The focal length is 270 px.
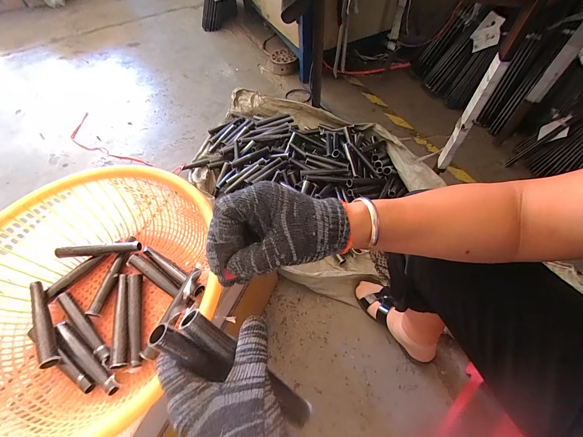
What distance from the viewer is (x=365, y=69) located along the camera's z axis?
4.318ft

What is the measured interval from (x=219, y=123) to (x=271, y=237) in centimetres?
106.2

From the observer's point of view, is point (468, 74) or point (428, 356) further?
point (468, 74)

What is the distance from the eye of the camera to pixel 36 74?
1.406 meters

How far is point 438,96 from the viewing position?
118.4cm

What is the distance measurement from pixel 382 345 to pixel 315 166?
0.553m

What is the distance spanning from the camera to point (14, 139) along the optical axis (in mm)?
1151

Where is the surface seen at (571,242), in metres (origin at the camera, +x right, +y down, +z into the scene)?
(0.262, 0.023, 0.256)

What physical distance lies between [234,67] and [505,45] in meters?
1.171

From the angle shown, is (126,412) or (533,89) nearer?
(126,412)

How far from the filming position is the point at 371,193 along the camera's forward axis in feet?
2.786

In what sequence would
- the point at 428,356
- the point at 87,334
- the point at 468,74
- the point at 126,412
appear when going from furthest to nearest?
the point at 468,74
the point at 428,356
the point at 87,334
the point at 126,412

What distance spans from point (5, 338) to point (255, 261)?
1.600 feet

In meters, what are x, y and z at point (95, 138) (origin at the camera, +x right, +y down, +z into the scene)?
(-0.824, -0.338, 1.148)

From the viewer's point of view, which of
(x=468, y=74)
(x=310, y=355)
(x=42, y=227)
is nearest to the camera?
(x=42, y=227)

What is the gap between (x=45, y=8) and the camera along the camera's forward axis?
182.0cm

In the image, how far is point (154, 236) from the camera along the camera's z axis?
546mm

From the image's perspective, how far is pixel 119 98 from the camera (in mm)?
1294

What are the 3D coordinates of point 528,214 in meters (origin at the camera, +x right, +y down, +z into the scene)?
(0.229, -0.004, 0.264)

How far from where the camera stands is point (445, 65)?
1.163 metres

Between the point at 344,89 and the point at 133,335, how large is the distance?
3.985ft

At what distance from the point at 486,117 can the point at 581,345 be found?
950 millimetres

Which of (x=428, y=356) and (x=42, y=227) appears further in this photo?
(x=428, y=356)
